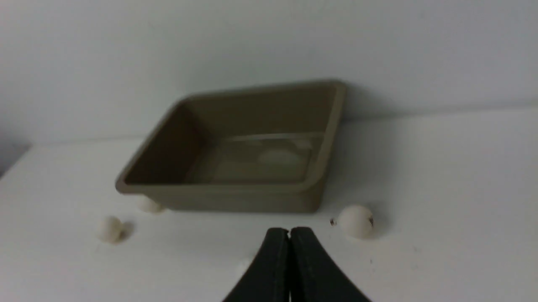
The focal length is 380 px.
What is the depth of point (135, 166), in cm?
56.4
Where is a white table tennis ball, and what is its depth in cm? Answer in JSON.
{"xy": [355, 218], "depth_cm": 44.5}
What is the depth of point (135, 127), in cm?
77.3
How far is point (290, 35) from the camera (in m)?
0.542
